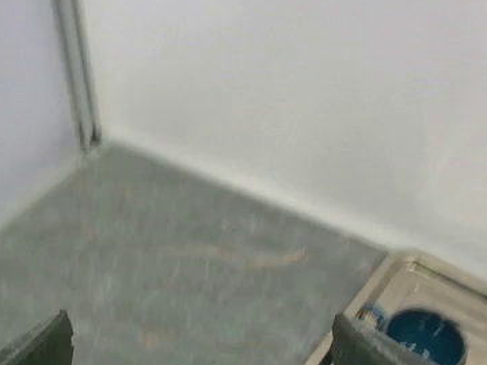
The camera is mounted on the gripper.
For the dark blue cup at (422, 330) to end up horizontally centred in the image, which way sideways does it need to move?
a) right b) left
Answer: b
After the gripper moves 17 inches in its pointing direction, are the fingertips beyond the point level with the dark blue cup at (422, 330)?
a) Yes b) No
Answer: a
